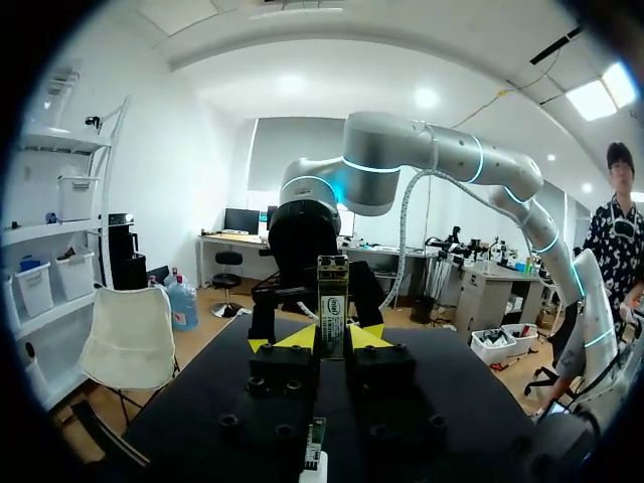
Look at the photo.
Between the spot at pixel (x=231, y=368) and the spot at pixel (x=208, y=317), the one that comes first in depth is the spot at pixel (x=231, y=368).
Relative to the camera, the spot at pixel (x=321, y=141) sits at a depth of 2.80 m.
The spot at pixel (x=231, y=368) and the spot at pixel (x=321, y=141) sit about 3.03 m from each other.
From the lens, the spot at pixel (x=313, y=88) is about 1.94 m away.
